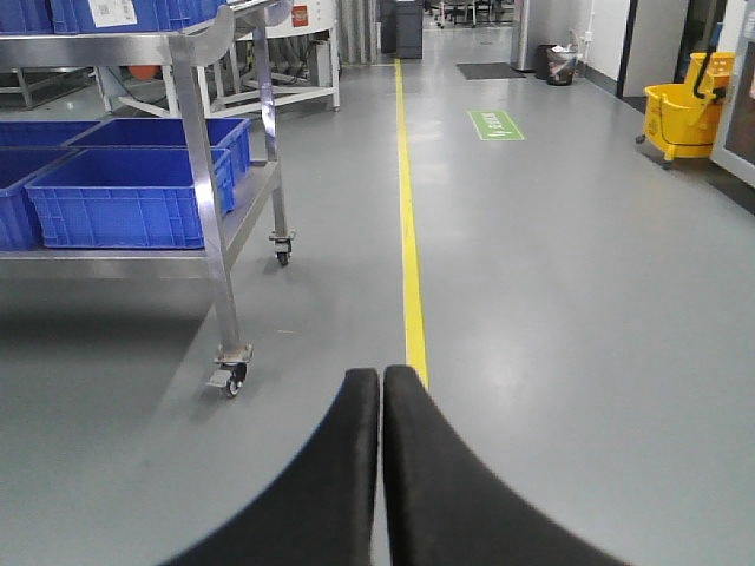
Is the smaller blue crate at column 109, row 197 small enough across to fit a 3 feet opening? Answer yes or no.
Yes
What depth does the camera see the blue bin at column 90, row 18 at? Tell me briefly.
Looks like 4.4 feet.
